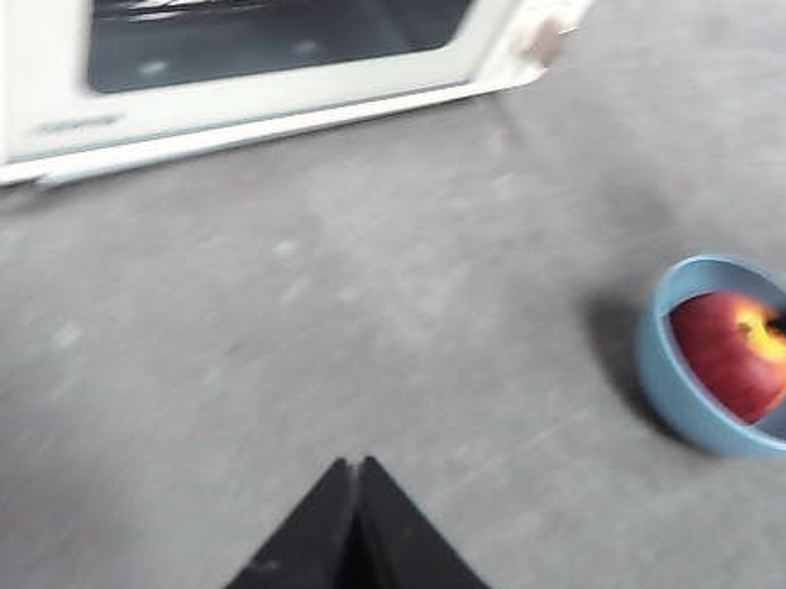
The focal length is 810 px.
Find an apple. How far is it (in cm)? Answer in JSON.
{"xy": [743, 358], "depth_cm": 42.6}
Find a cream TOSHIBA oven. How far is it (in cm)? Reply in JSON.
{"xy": [122, 9], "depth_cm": 33.5}
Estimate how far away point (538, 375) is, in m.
0.461
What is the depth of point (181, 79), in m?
0.390
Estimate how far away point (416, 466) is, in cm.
40.2
